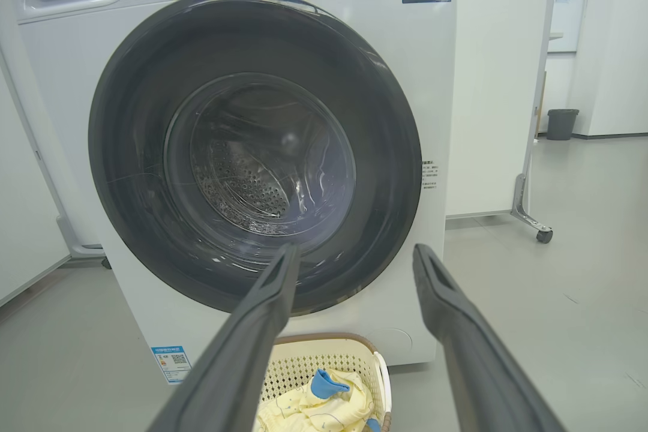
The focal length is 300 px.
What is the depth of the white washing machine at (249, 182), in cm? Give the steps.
Physical size: about 55.8 cm
Opposite edges: (78, 182), (445, 182)
Apparent size = 445 - 78 = 367 px
Distance = focal length * physical size / apparent size = 300 * 55.8 / 367 = 45.6 cm
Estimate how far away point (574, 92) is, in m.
2.980
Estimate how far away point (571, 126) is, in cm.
295.9
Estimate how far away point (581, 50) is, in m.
2.806
